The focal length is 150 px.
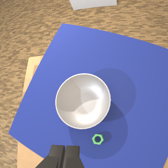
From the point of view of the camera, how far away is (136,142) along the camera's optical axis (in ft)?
1.085

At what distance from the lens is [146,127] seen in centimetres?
33.6

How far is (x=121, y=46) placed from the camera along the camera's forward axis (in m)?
0.421

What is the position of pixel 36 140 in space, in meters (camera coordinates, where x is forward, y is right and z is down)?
(0.393, -0.140, 0.168)

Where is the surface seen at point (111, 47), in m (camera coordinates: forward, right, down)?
(0.428, 0.083, -0.112)

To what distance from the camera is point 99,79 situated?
36.2cm

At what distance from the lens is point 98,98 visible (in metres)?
0.385

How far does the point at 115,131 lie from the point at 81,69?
7.92 inches

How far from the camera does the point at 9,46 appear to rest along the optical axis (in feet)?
5.954

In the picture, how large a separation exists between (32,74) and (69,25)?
0.705 ft

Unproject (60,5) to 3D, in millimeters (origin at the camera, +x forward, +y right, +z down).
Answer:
(1827, -332, -1109)

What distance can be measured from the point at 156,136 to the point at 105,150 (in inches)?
5.41

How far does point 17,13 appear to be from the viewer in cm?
204.6

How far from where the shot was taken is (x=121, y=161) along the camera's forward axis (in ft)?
1.063

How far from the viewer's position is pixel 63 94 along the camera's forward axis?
1.288ft

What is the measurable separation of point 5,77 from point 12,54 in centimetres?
33.1
